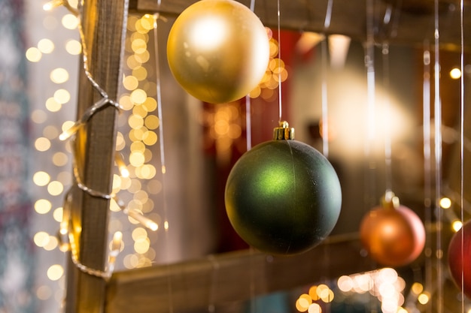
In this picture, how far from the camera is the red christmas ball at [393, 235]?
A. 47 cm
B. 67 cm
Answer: B. 67 cm
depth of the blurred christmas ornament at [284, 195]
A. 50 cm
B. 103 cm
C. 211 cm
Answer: A. 50 cm
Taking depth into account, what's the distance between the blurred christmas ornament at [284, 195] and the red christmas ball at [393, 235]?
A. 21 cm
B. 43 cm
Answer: A. 21 cm
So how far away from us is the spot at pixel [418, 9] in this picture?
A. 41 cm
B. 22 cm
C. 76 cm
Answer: C. 76 cm
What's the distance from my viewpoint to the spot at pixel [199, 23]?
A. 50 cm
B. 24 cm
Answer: A. 50 cm
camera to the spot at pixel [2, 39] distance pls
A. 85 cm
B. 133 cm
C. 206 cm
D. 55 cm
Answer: A. 85 cm
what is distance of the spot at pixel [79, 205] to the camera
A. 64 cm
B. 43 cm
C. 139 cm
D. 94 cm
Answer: A. 64 cm
